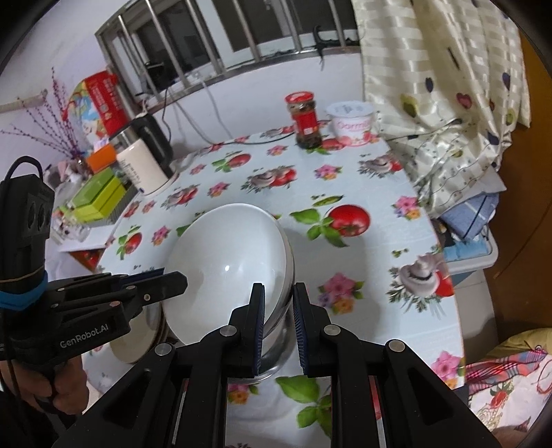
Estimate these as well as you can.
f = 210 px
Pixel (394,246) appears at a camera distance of 10 inches.
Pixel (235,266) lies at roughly 7 inches from the camera.
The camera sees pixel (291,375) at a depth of 8 inches.
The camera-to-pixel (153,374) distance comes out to 2 inches.
